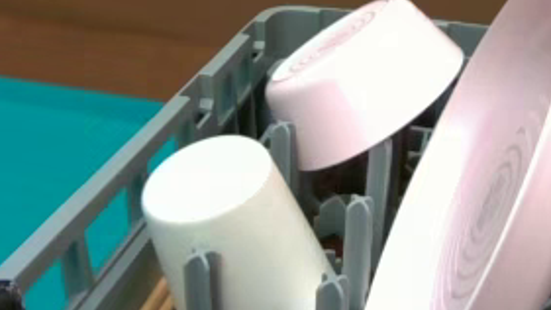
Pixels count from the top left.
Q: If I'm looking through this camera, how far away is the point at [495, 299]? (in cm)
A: About 14.9 centimetres.
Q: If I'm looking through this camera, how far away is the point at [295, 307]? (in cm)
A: About 27.8 centimetres.
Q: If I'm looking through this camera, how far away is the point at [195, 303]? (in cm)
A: About 26.1 centimetres.
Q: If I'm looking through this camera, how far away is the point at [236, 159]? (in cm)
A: About 27.4 centimetres.
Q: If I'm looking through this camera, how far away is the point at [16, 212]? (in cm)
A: About 42.6 centimetres.
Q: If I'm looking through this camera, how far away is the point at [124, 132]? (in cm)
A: About 51.3 centimetres.
